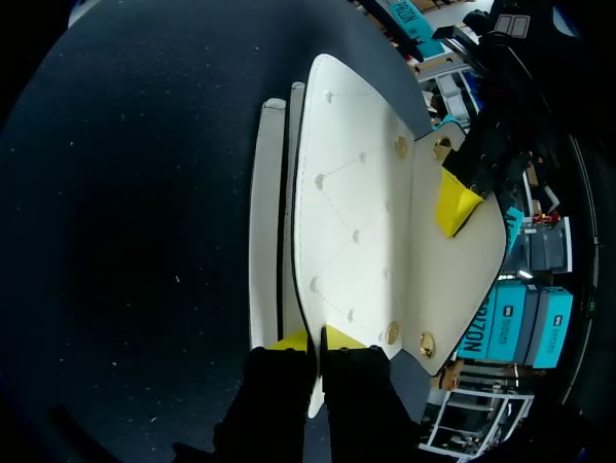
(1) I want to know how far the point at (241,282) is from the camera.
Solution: 0.117 metres
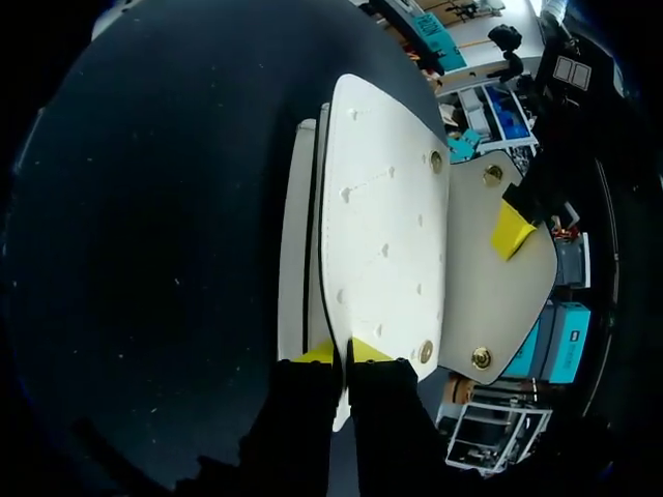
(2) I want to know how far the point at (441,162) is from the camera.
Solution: 0.171 metres
